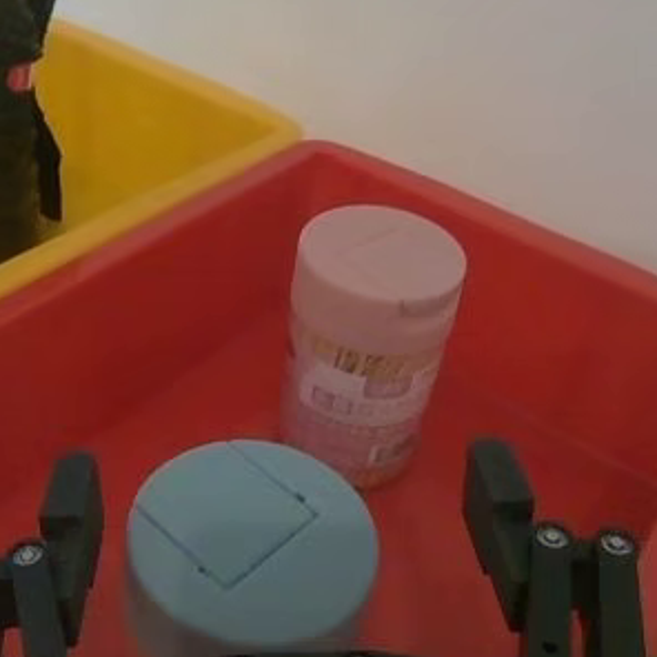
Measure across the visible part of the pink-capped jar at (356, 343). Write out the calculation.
Actual span ≈ 4.6 cm
Edges: (289, 328), (441, 362)
Span in pixels = sqrt((441 - 289)^2 + (362 - 328)^2) = 156 px
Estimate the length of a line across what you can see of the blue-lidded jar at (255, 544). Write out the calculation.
Actual span ≈ 4.8 cm
Edges: (127, 544), (376, 544)
Span in pixels = 376 - 127 = 249 px
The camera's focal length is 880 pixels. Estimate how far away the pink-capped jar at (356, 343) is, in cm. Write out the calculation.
Distance = focal length * actual span / span in pixels = 880 * 4.6 / 156 = 25.9 cm
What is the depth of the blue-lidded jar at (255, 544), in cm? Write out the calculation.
Distance = focal length * actual span / span in pixels = 880 * 4.8 / 249 = 17.0 cm
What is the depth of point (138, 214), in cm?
28.6
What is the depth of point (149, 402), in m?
0.31
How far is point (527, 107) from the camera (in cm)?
37.3
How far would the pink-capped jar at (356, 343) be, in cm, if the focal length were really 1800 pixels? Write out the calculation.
Distance = focal length * actual span / span in pixels = 1800 * 4.6 / 156 = 53.1 cm
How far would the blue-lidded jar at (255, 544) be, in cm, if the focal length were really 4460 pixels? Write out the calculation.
Distance = focal length * actual span / span in pixels = 4460 * 4.8 / 249 = 86.0 cm
